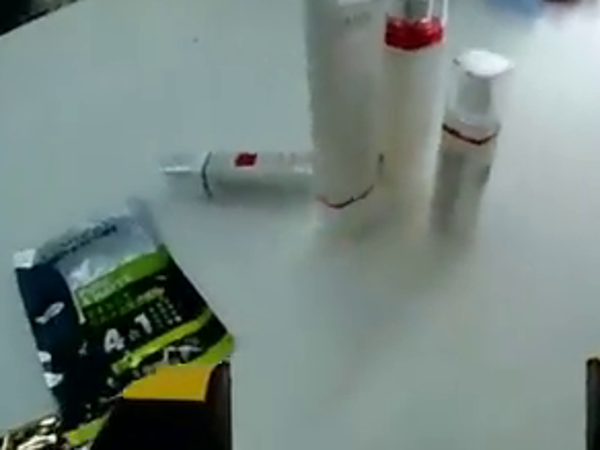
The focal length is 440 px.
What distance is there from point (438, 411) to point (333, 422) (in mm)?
52

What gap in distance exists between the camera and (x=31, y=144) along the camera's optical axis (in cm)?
39.9

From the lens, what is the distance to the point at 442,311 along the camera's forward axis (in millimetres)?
239

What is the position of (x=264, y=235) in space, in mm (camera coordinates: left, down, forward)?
(24, 7, 292)

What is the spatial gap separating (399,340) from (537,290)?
95 millimetres

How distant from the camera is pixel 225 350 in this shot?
0.23 meters

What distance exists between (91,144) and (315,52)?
28.8 centimetres

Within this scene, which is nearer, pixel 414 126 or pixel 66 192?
pixel 414 126

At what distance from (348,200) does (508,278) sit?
0.369 ft

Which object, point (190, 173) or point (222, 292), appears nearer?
point (222, 292)

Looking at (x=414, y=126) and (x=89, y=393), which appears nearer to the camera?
(x=89, y=393)

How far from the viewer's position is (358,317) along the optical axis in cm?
24.2

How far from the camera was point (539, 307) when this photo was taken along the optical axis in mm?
231

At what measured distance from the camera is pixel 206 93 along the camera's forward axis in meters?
0.44

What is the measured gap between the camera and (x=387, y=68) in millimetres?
230

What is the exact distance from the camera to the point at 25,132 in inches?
16.54

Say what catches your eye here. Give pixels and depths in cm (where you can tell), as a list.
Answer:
- tall white tube (344,60): 19.9 cm
- short clear-capped bottle (465,138)
- dark green sachet (116,317): 24.8 cm
- small white tube (237,169): 30.3 cm
- red-collared pump bottle (411,91): 23.9 cm
- small gold foil packet (31,448)

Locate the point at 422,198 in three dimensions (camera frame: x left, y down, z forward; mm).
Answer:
(-89, -19, 307)
